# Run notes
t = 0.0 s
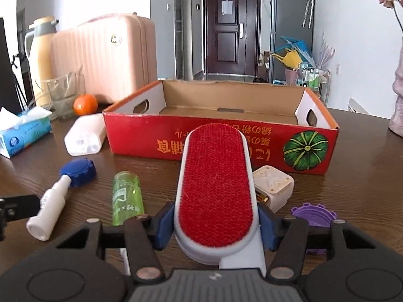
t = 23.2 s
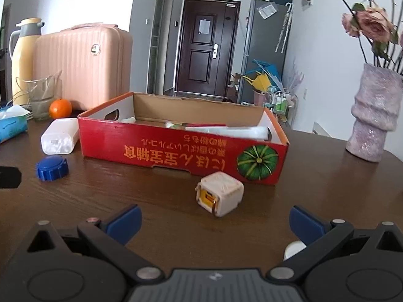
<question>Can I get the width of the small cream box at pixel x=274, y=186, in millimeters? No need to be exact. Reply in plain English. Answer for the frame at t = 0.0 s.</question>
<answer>Probably around 48 millimetres.</answer>
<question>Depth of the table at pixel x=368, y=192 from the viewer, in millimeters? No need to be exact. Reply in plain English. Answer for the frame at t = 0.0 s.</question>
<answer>The depth is 253 millimetres.</answer>
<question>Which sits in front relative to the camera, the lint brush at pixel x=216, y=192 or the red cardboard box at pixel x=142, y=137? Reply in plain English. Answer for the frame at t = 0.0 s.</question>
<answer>The lint brush, I think.</answer>
